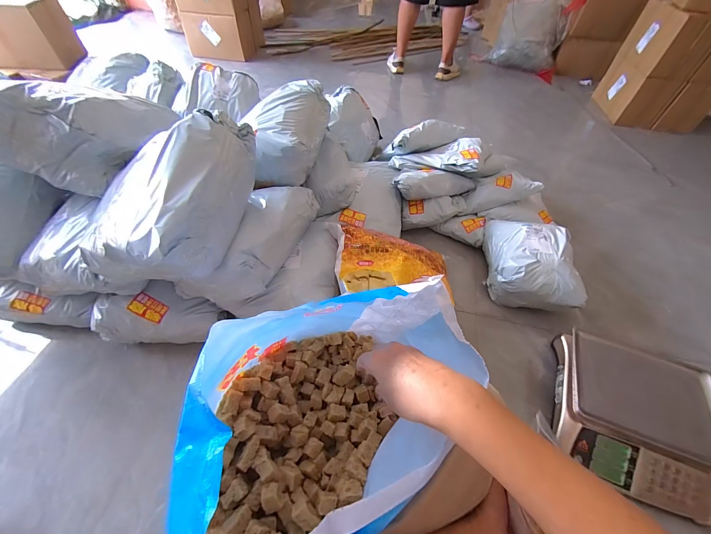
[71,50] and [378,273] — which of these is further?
[71,50]

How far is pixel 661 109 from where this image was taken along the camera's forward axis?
163.7cm

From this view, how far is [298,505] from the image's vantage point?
0.330 meters

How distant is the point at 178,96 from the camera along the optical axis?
119.8 centimetres

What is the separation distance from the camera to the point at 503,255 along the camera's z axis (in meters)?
0.958

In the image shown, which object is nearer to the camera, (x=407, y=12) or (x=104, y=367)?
(x=104, y=367)

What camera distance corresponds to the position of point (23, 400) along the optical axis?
0.739 meters

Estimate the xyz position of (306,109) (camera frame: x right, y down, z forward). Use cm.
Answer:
(-14.0, -45.5, 87.8)

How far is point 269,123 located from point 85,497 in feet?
3.136

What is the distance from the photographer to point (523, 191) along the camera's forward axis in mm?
1104

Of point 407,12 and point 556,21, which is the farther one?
point 556,21

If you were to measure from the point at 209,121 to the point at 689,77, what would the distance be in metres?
2.277

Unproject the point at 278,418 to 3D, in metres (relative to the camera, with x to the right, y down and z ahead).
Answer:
(-0.104, 0.205, 0.411)

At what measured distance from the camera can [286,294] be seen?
0.771m

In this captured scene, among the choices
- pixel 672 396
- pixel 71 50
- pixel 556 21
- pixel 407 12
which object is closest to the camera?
pixel 672 396

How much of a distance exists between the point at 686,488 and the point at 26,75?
245.1 centimetres

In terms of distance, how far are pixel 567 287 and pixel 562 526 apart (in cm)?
83.4

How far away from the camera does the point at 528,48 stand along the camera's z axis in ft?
6.749

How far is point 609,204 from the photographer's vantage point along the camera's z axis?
5.054ft

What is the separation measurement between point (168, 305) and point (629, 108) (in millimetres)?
2427

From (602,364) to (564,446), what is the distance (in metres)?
0.234

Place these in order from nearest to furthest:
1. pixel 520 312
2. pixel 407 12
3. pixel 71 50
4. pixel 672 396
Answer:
1. pixel 672 396
2. pixel 520 312
3. pixel 71 50
4. pixel 407 12

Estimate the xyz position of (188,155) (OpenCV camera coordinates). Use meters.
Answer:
(-0.335, -0.223, 0.609)
